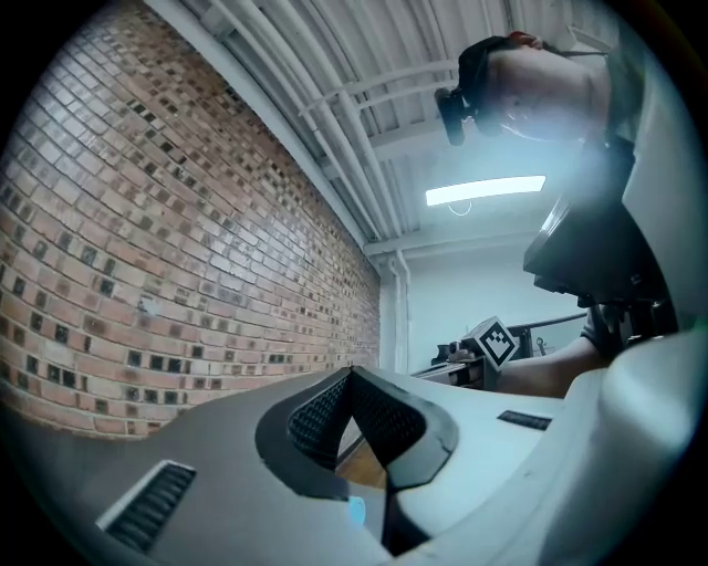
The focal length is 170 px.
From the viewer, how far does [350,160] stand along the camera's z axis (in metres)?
1.226

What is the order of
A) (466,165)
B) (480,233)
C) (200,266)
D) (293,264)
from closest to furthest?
(200,266) < (293,264) < (466,165) < (480,233)

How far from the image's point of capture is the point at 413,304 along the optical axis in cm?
248.8

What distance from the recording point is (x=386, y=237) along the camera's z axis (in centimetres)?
226.9

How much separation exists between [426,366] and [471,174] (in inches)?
101.06

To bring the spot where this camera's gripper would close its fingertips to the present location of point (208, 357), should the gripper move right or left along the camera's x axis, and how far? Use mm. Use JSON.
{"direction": "left", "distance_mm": 578}

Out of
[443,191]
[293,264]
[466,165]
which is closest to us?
[293,264]

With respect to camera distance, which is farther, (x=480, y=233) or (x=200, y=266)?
(x=480, y=233)

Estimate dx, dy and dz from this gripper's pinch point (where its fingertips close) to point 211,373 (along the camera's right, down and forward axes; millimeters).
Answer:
(-572, 321, 374)

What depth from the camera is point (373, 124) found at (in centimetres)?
125.8

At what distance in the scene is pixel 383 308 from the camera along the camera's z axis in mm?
2697

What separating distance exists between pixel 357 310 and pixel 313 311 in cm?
81.0

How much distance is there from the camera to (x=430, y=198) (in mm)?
1368

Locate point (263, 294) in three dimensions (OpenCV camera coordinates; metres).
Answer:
(-0.470, 0.084, 0.794)

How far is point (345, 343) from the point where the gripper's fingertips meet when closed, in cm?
153.4

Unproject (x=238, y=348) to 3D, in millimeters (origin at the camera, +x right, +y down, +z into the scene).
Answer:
(-514, 311, 616)

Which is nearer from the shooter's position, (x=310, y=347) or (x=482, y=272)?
(x=310, y=347)

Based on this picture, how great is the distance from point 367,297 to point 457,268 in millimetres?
1543

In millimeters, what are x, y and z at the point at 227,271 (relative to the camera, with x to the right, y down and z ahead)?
(-556, -30, 623)

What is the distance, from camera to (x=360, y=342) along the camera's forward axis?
1.846 m

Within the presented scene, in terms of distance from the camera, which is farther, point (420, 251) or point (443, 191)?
point (420, 251)

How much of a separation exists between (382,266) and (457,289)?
1.302 metres

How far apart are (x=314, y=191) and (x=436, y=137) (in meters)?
1.154

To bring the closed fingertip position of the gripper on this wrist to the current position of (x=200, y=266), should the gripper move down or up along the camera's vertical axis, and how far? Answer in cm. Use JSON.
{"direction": "up", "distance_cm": 9.8}

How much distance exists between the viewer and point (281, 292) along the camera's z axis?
90.5 cm

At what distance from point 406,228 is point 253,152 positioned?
2393mm

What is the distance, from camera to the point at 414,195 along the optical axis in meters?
2.027
